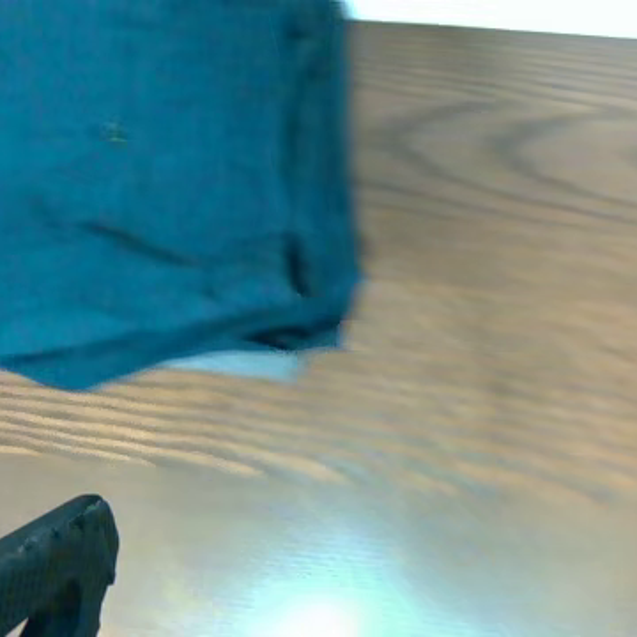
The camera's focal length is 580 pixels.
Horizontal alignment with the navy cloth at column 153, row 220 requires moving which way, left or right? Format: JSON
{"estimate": "left"}
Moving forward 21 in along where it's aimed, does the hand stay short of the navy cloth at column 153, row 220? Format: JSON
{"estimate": false}
